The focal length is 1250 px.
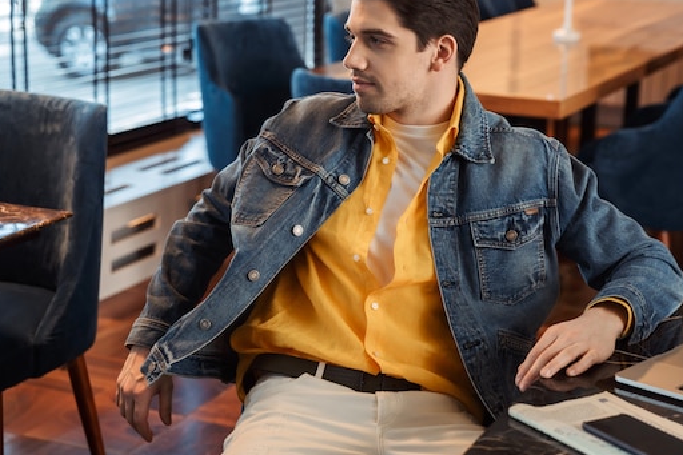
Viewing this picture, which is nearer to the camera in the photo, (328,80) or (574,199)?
(574,199)

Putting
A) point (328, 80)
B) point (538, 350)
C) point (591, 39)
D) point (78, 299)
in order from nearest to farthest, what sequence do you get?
1. point (538, 350)
2. point (78, 299)
3. point (328, 80)
4. point (591, 39)

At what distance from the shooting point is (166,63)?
507 centimetres

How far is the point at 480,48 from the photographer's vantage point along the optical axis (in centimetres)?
473

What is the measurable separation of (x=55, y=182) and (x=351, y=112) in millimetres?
1053

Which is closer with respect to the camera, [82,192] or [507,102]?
[82,192]

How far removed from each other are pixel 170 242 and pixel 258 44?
2432mm

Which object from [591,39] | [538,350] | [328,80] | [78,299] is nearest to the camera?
[538,350]

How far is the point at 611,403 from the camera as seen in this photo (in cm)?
147

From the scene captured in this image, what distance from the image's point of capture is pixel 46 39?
4.34 m

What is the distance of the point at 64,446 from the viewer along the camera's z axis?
303 centimetres

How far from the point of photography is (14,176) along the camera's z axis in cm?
281

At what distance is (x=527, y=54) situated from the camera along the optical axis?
15.1ft

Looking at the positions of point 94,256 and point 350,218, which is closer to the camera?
point 350,218

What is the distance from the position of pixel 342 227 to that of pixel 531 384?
1.44ft

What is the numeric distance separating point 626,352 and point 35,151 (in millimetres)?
1573

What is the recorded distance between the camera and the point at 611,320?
66.2 inches

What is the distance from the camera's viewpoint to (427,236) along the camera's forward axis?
1844mm

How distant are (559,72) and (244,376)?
2.52 metres

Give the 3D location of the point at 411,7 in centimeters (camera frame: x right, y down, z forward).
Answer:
(10, -32, 182)

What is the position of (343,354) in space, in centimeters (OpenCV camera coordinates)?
(0, 18, 182)

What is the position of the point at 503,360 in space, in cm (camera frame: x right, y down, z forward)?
(23, 19, 179)

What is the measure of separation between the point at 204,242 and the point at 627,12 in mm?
4611
